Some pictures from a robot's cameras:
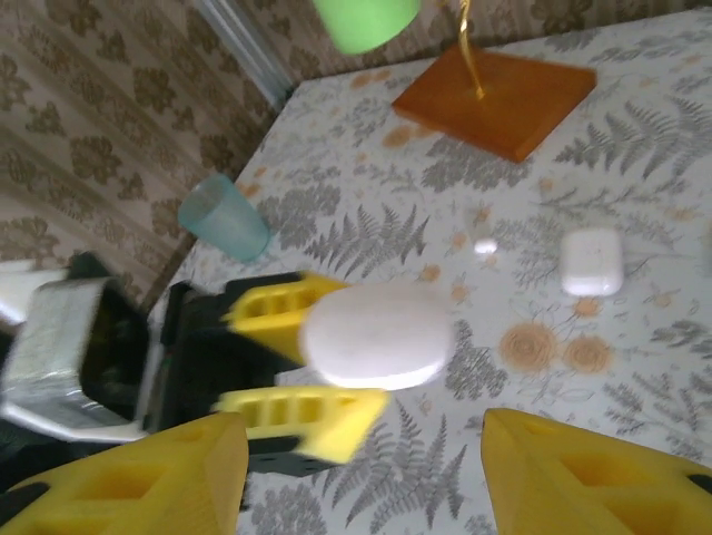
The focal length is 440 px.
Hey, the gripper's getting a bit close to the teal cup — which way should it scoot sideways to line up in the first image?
left
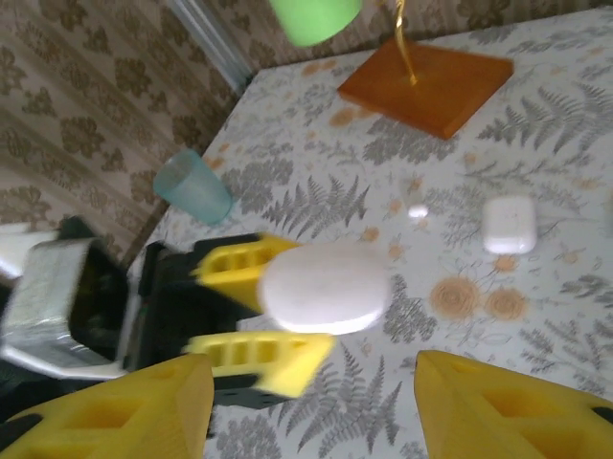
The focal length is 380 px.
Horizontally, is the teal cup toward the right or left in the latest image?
left
